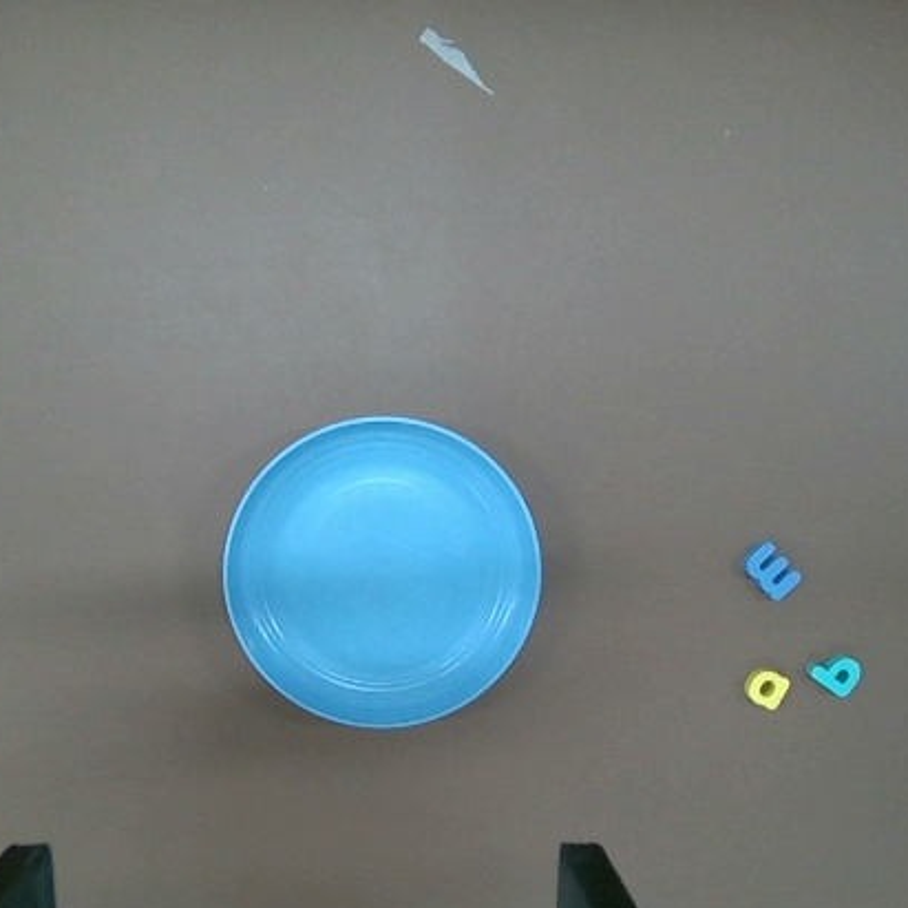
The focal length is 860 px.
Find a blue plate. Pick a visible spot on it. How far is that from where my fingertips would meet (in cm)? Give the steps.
Where the fingertips would meet: at (308, 863), depth: about 16.4 cm
Blue plate: at (383, 562), depth: about 55.1 cm
Ahead = object depth - fingertip depth = 55.1 - 16.4 = 38.7 cm
Right of the fingertips: about 2.4 cm
Down from the fingertips: about -4.8 cm
Distance = sqrt(ahead^2 + right^2 + down^2) = sqrt(38.7^2 + 2.4^2 + (-4.8)^2) = 39.1 cm
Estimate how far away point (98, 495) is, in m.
0.544
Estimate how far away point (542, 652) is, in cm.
57.0
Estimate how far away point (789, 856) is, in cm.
59.8
